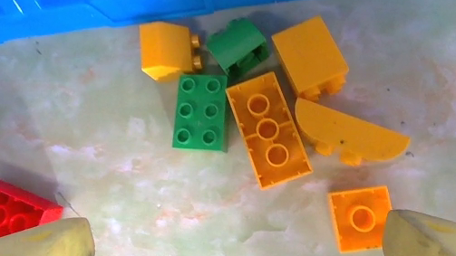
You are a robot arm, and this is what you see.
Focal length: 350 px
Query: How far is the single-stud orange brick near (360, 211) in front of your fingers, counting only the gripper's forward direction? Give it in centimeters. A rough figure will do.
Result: 8 centimeters
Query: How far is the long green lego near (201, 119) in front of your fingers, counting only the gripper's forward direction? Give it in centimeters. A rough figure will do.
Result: 12 centimeters
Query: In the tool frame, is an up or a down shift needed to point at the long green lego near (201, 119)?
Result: down
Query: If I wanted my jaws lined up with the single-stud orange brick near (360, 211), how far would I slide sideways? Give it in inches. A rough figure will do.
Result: 3 inches right
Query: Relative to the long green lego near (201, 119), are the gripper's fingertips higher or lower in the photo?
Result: lower
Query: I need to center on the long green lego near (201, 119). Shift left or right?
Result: left
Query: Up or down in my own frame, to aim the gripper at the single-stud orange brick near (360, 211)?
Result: down
